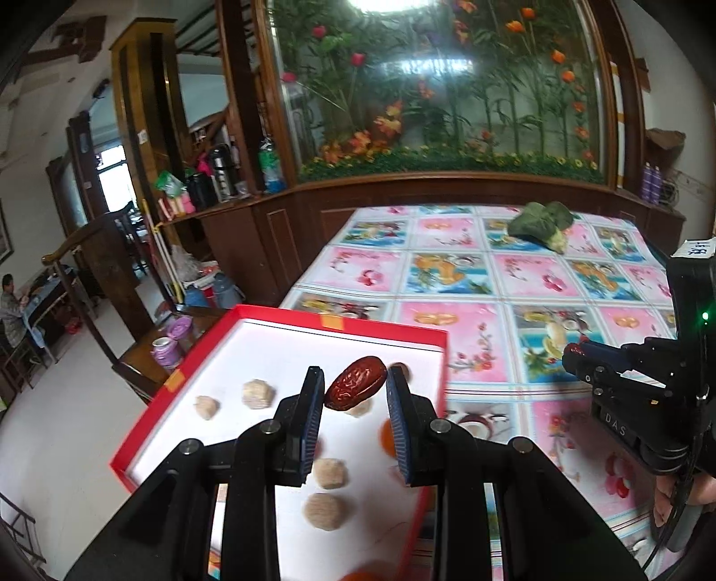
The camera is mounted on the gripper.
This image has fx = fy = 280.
How long is the dark date near <361, 380> physically, in meters?
0.032 m

How far should the jaws open to grab the dark date near <361, 380>, in meters?
0.016 m

I want to know how far the red-rimmed white tray near <272, 346> is from the camera. Report lengths in meters.
0.310 m

